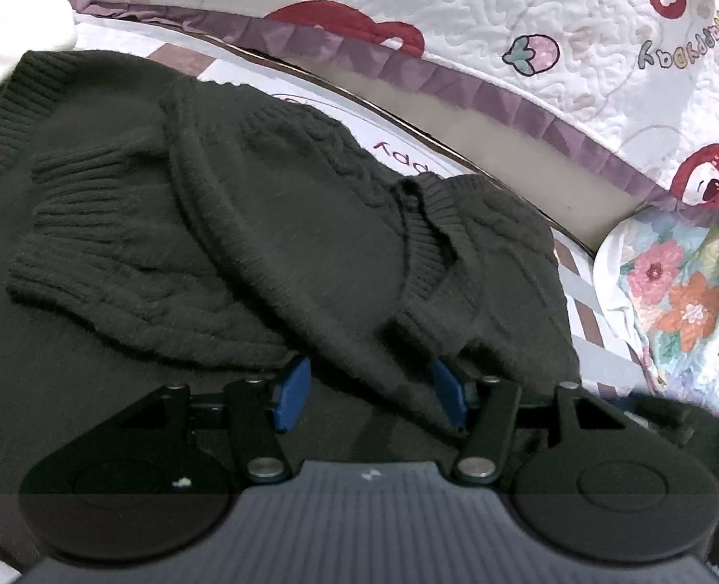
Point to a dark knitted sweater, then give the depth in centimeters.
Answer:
[278, 233], 19.4 centimeters

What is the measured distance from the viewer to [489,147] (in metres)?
0.46

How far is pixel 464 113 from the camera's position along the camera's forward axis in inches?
16.60

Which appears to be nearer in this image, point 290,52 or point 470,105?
point 290,52

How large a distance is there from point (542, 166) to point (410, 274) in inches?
15.67

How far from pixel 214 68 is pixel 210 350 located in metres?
0.31

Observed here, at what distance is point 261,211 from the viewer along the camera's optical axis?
19.2cm

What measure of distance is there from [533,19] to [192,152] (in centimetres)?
41.5

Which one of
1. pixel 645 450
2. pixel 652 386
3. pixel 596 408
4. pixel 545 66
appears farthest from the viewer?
pixel 652 386

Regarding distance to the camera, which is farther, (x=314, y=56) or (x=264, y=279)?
(x=314, y=56)

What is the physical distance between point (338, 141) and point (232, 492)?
0.25 m

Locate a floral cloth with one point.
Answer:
(678, 305)

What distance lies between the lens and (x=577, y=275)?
0.51m

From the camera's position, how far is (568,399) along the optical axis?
8.3 centimetres

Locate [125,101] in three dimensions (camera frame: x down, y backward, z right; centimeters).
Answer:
(-14.1, -19.9, -17.8)

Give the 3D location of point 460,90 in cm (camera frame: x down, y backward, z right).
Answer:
(-25.5, -39.1, 12.7)

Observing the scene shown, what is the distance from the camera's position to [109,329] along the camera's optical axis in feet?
0.41

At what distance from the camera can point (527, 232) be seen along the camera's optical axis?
0.950 feet

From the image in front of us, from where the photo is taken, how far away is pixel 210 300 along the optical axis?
0.519 ft
